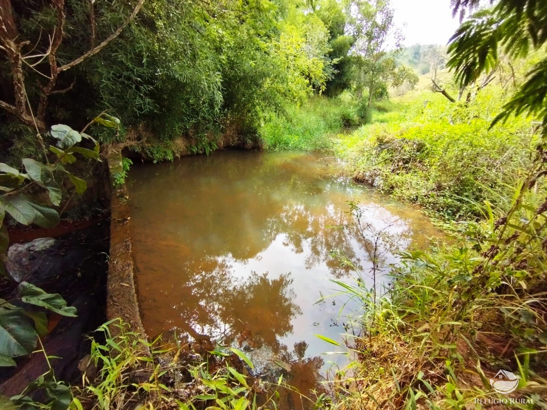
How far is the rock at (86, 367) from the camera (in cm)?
132.2
